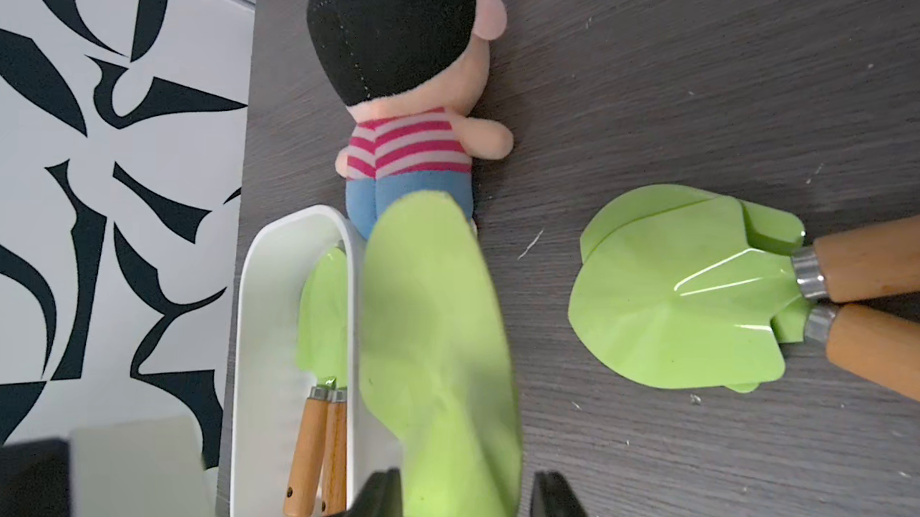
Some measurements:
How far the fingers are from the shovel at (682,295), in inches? 5.7in.
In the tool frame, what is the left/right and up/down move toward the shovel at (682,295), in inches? Right by 3.5in and down by 1.3in.
